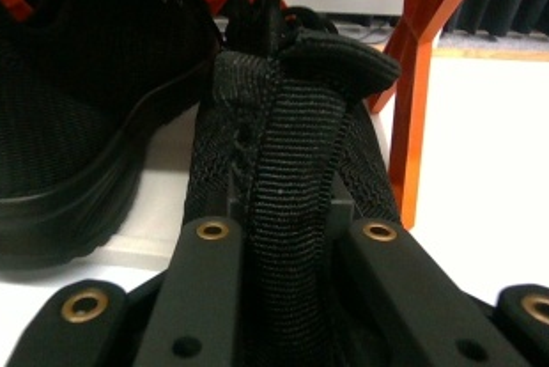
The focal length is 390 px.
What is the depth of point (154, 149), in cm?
24.5
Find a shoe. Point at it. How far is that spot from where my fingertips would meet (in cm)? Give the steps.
Where the fingertips would meet: at (265, 176), depth ≈ 11.2 cm
Shoe: at (46, 94), depth ≈ 15.9 cm
Forward = object depth - fingertip depth = 15.9 - 11.2 = 4.7 cm
Right of the fingertips ≈ -8.7 cm
Down from the fingertips ≈ -3.1 cm
Total distance = √(forward² + right² + down²) = √(4.7² + (-8.7)² + (-3.1)²) = 10.4 cm
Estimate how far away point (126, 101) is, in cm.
20.5
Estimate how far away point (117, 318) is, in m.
0.057
